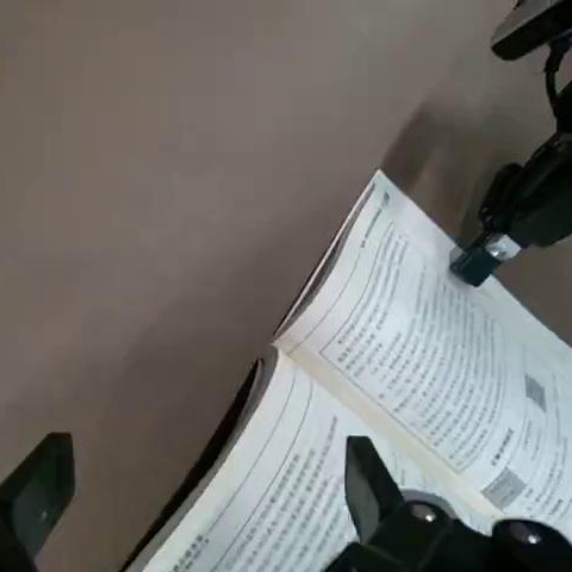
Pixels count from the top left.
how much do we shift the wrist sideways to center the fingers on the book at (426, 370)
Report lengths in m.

Around 0.121 meters right.

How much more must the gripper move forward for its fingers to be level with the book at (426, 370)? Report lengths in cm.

12.4 centimeters from the fingertips.

